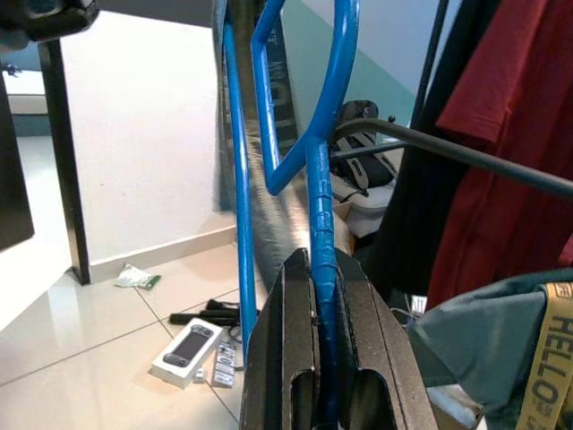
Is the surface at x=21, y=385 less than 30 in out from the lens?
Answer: No.
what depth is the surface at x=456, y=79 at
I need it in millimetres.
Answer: That's 481 mm.
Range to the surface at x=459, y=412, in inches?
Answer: The surface at x=459, y=412 sits about 37.9 in away.
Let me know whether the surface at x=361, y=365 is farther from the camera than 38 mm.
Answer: Yes.
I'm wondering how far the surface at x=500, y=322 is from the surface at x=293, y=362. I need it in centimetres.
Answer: Roughly 33.9 cm.
